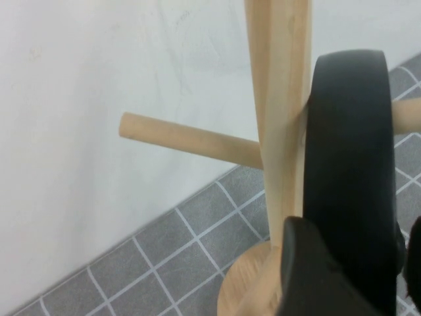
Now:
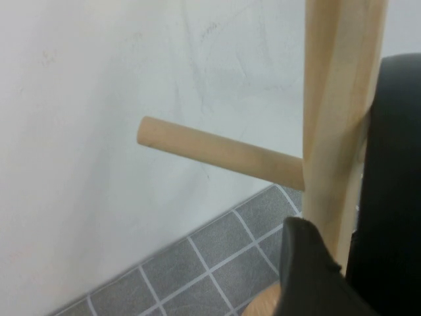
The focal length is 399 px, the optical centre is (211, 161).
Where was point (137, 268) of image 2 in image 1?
[131, 239]
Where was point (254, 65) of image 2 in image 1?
[227, 47]
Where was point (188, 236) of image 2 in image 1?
[176, 208]
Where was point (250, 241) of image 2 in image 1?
[233, 208]
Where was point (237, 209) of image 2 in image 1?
[219, 180]
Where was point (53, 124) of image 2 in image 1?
[44, 114]
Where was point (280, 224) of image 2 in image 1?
[259, 192]
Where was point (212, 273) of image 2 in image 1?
[200, 239]
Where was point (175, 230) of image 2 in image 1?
[163, 202]
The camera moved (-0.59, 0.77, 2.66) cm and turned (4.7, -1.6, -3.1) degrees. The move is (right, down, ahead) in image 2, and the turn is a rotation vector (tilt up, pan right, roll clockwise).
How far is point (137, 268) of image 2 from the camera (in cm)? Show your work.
Same point in image 1: (131, 239)
Lens distortion: small
Without the rotation = (131, 239) rotated by (-4.7, 1.6, 3.1) degrees = (136, 269)
Parallax in x = 136 − 137 = -1 px, too small to triangulate
Depth ≈ 34.0 cm
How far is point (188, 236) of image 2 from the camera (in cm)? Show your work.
Same point in image 1: (176, 208)
Lens distortion: small
Without the rotation = (176, 208) rotated by (-4.7, 1.6, 3.1) degrees = (183, 240)
Parallax in x = 183 − 188 = -5 px, too small to triangulate
Depth ≈ 35.0 cm
